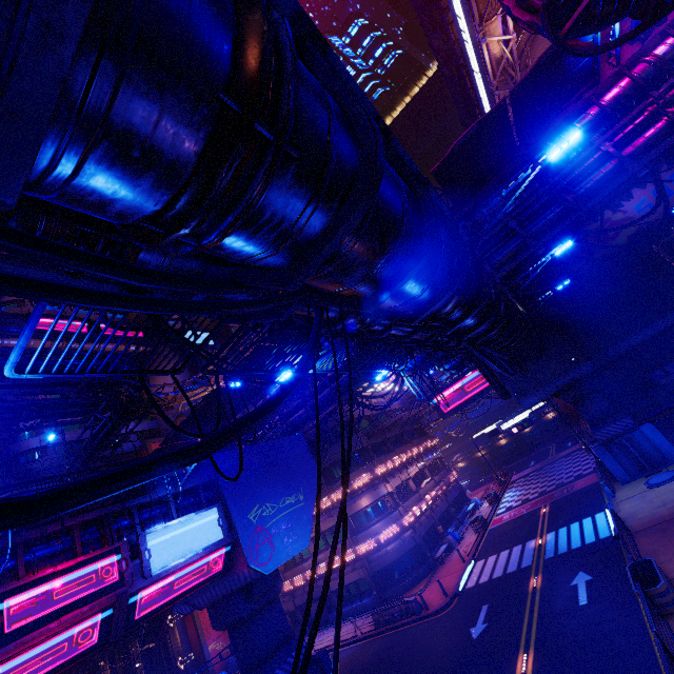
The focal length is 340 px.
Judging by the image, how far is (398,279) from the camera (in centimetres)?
410

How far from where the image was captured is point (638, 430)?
2353cm

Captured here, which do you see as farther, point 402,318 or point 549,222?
point 549,222

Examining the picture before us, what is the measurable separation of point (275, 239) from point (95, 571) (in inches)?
571

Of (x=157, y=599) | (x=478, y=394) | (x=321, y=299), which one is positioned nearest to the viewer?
(x=321, y=299)

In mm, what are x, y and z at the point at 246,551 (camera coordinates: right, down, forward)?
(-4164, 9912, 15586)

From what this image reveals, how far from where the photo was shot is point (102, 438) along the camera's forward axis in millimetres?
28266

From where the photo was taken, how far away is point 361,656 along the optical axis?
22.0 m

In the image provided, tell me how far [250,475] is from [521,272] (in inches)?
736

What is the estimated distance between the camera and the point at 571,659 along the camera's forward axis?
489 inches

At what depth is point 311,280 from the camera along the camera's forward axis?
12.2 ft

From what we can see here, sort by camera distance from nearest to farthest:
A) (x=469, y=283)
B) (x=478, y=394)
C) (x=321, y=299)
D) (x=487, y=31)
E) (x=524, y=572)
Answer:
1. (x=321, y=299)
2. (x=469, y=283)
3. (x=524, y=572)
4. (x=487, y=31)
5. (x=478, y=394)

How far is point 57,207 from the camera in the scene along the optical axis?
8.73ft

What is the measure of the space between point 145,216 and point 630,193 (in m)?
35.7

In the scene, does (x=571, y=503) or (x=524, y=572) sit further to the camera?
(x=571, y=503)

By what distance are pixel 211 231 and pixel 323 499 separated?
3322cm

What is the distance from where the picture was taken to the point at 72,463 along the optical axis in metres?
29.0

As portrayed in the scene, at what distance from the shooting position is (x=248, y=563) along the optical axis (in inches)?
602

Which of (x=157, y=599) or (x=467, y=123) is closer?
(x=157, y=599)

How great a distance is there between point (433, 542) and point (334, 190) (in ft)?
124

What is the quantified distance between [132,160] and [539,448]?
67691mm

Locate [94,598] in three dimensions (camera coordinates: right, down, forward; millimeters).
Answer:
(-7985, 8609, 11086)

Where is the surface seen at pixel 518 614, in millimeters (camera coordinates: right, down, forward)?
(9046, 13818, 16781)
